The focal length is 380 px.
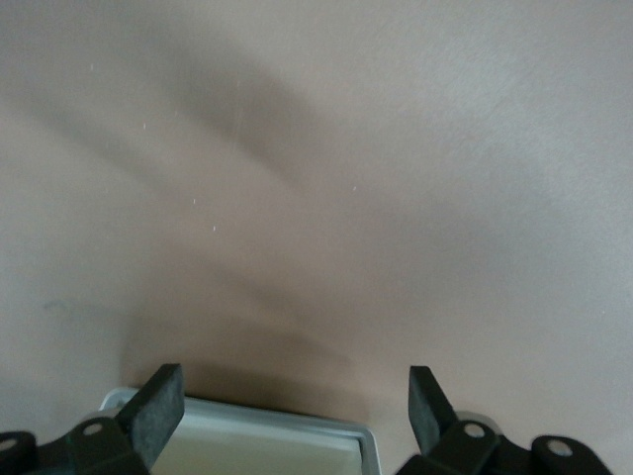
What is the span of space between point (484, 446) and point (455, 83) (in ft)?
0.678

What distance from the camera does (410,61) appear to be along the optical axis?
0.747ft

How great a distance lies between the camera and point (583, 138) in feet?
0.826

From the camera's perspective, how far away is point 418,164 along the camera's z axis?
26.2 cm

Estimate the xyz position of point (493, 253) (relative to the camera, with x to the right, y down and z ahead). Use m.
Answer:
(0.137, 0.010, 0.303)

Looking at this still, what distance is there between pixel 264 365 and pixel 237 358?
2.7 cm

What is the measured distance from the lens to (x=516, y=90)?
23.6cm

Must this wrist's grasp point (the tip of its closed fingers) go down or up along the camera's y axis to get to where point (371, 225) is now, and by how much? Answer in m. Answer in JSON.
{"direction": "up", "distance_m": 0.075}

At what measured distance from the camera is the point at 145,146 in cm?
25.6

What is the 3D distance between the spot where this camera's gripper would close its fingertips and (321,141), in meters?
0.158

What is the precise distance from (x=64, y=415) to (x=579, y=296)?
1.755 feet

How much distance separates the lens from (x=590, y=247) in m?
0.300

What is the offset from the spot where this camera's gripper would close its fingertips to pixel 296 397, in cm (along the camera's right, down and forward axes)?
(-1.4, 10.2, 23.9)

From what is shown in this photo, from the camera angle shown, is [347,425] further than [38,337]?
Yes

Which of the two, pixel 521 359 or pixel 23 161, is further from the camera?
pixel 521 359

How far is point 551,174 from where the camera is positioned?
0.266 metres

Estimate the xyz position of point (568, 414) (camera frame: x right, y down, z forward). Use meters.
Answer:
(0.275, 0.191, 0.420)

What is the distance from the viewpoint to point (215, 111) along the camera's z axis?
244 millimetres

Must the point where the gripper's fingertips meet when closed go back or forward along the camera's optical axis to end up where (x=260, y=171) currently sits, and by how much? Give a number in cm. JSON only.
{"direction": "forward", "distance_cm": 10.2}

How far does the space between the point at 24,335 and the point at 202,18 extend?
33.0cm

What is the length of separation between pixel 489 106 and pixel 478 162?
0.038 metres

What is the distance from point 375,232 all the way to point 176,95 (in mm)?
165

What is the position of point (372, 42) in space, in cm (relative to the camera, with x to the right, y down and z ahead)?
(3.1, -11.6, 22.2)

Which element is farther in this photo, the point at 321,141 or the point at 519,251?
the point at 519,251

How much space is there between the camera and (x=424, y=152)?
10.15 inches

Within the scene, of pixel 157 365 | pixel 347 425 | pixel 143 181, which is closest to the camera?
pixel 143 181

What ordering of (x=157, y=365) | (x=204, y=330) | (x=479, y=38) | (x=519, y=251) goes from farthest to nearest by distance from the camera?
1. (x=157, y=365)
2. (x=204, y=330)
3. (x=519, y=251)
4. (x=479, y=38)
